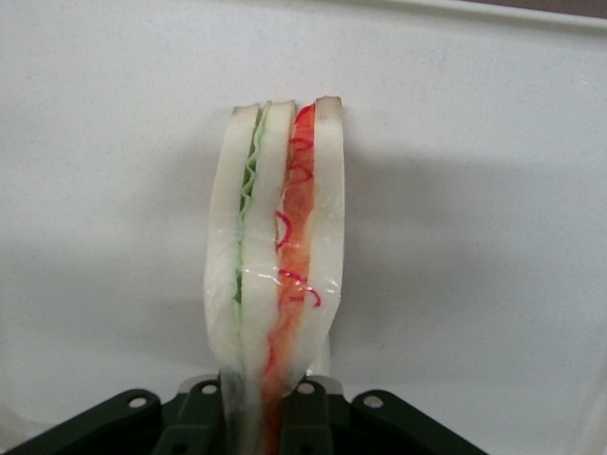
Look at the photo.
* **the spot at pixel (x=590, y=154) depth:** 19.2 centimeters.
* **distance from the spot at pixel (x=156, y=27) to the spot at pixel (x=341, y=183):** 10.9 centimeters.
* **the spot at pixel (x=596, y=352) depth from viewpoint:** 22.9 centimeters.
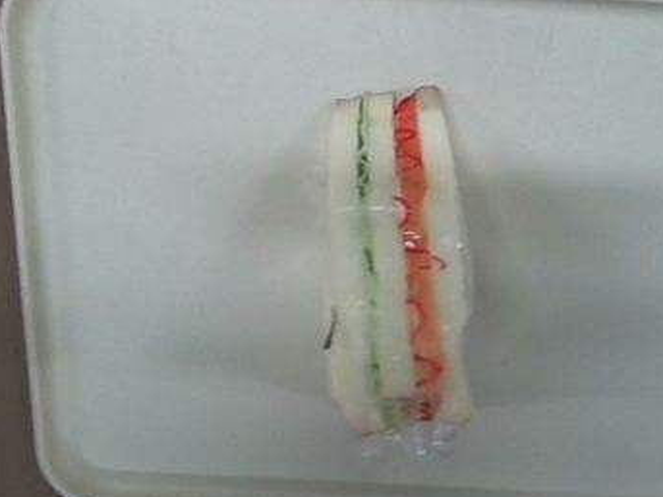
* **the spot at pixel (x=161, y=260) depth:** 35.6 centimeters.
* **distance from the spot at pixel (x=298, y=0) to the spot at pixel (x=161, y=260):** 13.2 centimeters.
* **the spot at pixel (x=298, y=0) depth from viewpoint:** 32.0 centimeters.
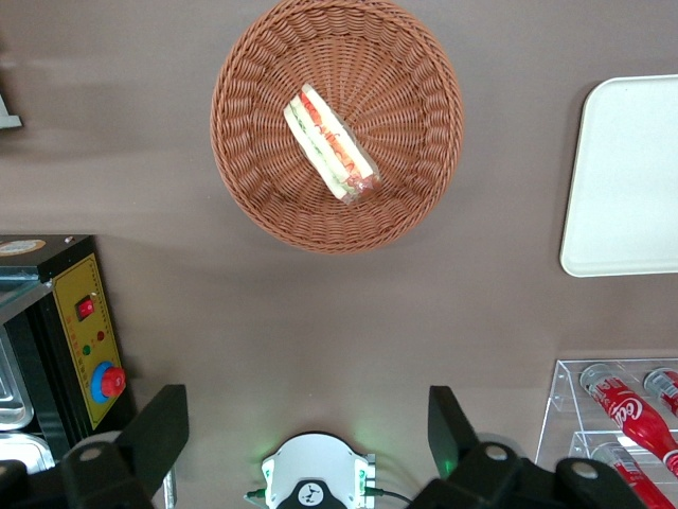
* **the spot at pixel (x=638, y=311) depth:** 62.5 centimeters.
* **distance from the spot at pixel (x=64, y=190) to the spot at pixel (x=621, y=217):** 76.7 centimeters.
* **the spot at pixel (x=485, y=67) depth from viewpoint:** 49.7 centimeters.
